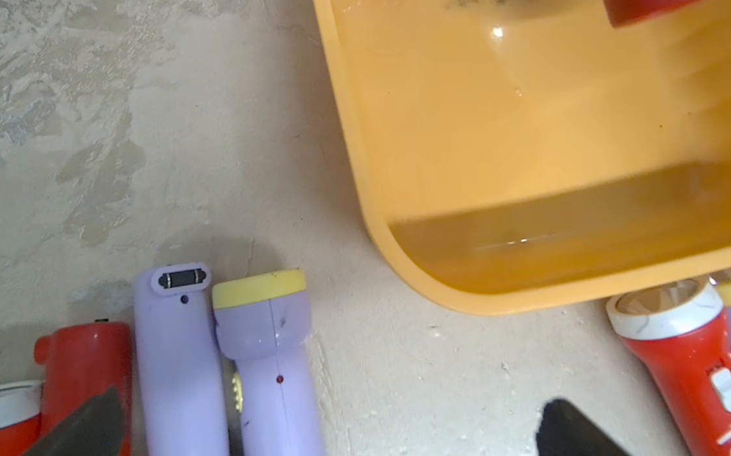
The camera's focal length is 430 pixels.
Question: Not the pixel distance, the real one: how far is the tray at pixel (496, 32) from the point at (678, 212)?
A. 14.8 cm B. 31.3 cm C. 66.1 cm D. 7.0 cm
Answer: A.

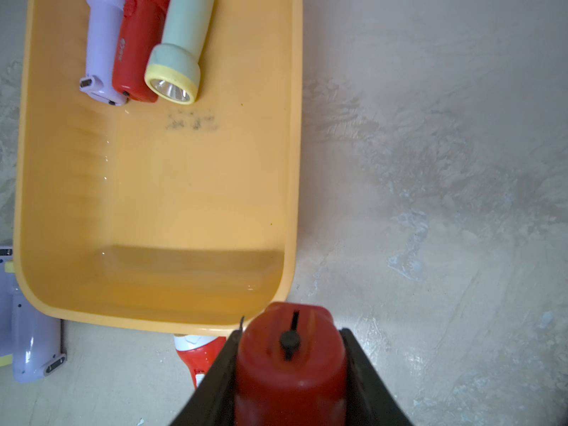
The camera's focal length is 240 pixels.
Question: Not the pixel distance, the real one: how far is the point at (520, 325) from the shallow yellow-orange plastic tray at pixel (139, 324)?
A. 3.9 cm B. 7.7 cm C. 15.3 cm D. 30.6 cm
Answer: D.

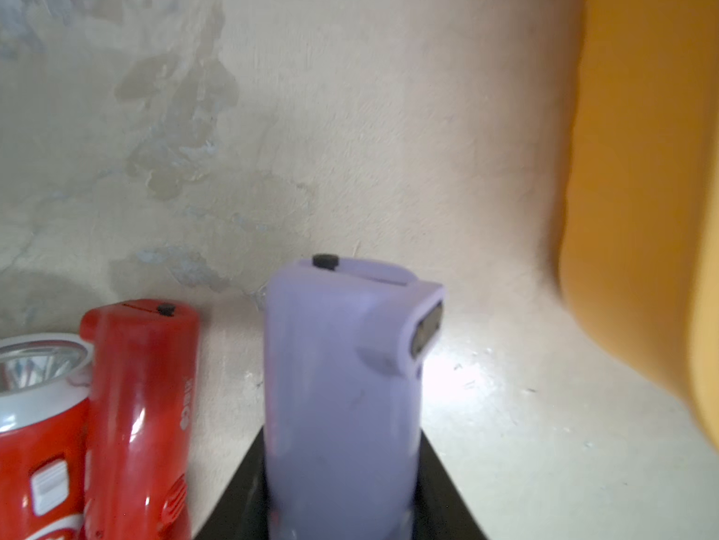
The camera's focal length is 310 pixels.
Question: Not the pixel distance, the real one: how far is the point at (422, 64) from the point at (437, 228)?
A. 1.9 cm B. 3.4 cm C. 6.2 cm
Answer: C.

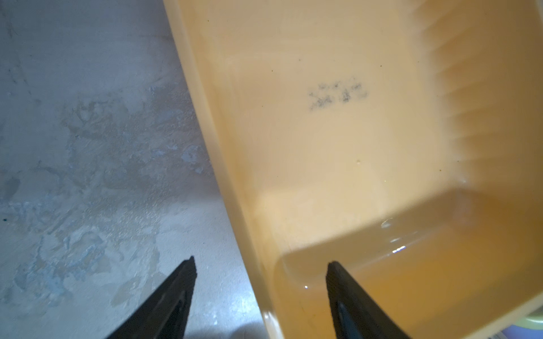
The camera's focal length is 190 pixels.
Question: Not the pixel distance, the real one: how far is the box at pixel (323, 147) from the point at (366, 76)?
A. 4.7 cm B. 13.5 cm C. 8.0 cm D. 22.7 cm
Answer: C.

